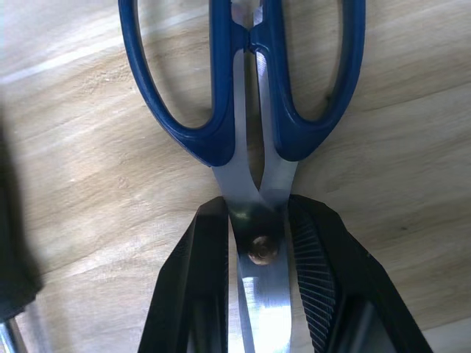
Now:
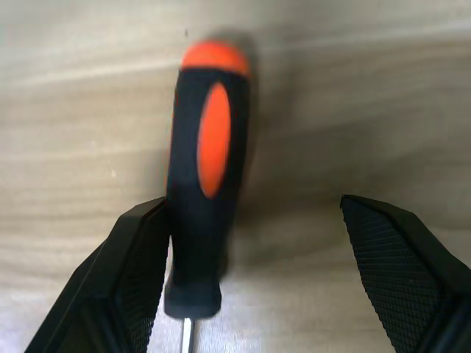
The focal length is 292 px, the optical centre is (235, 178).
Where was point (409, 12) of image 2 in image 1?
out of view
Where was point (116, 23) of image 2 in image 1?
out of view
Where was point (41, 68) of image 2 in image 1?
out of view
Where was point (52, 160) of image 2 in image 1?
out of view
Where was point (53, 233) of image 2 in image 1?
out of view
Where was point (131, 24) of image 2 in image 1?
out of view
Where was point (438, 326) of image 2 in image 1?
on the gripper
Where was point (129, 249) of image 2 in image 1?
on the gripper
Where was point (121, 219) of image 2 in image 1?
on the gripper
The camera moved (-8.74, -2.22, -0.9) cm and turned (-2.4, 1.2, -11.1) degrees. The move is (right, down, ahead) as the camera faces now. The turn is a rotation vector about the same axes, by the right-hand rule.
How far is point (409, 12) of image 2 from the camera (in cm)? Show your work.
Same point in image 1: out of view, so can't triangulate
Estimated depth ≈ 10.9 cm
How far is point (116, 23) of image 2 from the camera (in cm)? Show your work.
Same point in image 1: out of view, so can't triangulate
Estimated depth ≈ 11.9 cm
